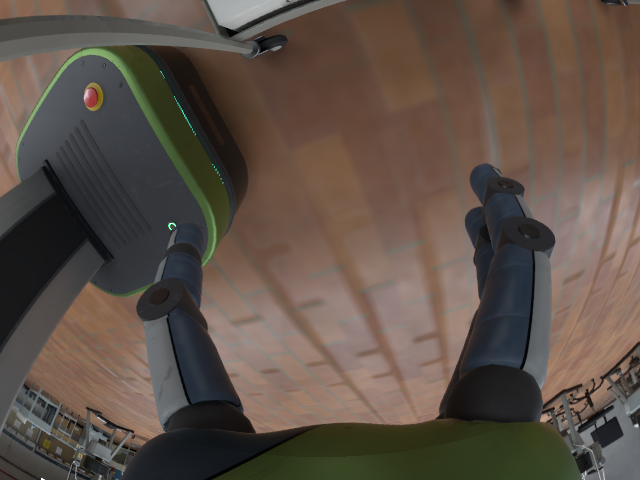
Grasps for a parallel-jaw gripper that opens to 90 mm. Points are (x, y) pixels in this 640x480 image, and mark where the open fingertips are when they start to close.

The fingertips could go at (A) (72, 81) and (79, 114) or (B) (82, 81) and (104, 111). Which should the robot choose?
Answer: B

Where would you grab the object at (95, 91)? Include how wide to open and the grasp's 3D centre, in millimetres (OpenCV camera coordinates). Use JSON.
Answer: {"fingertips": [[91, 79], [95, 114]], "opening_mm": 60, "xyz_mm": [-357, -225, 289]}

